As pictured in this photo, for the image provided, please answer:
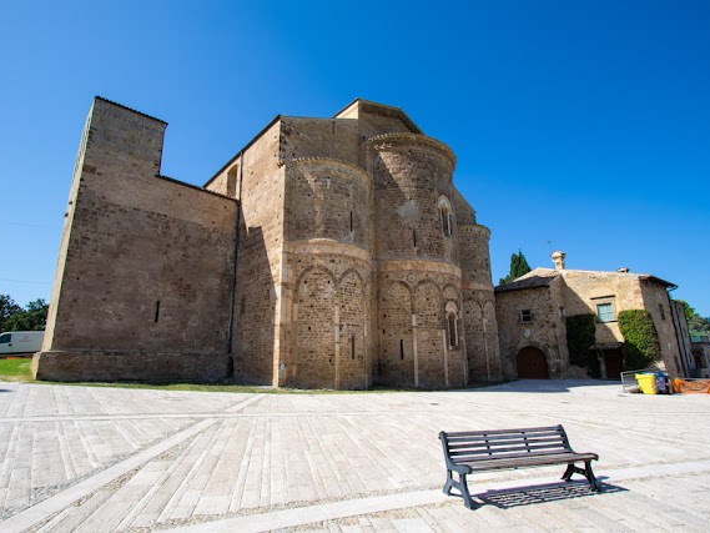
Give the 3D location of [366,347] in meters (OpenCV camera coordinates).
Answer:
(0.49, 3.61, 16.72)

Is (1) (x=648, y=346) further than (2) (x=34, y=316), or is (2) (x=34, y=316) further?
(2) (x=34, y=316)

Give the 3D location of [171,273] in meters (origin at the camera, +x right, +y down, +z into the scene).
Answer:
(-8.83, 0.36, 17.85)

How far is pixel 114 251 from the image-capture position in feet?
53.2

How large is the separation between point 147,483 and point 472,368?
21130 millimetres

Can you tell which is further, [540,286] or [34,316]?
[34,316]

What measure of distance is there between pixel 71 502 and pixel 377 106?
23301mm

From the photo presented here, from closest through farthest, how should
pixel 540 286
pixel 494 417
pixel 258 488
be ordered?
pixel 258 488 < pixel 494 417 < pixel 540 286

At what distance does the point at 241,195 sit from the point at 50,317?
10408 millimetres

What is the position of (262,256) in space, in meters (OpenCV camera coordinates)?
(-4.41, -0.48, 17.79)

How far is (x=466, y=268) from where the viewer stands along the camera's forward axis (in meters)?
24.3

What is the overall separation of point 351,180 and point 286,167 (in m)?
3.08

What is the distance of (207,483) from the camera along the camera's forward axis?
14.2 ft

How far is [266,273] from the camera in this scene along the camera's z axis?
1719 cm

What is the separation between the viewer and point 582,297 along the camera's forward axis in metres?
24.9

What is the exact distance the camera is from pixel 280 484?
14.4ft

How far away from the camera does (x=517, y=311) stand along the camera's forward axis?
26.1 meters

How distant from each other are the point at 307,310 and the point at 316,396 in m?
4.05

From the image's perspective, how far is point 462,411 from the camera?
404 inches

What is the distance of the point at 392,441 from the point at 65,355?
45.8 ft

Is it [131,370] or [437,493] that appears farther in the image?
[131,370]

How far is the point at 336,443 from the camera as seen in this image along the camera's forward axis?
636cm

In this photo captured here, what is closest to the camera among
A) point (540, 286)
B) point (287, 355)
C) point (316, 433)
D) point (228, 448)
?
point (228, 448)
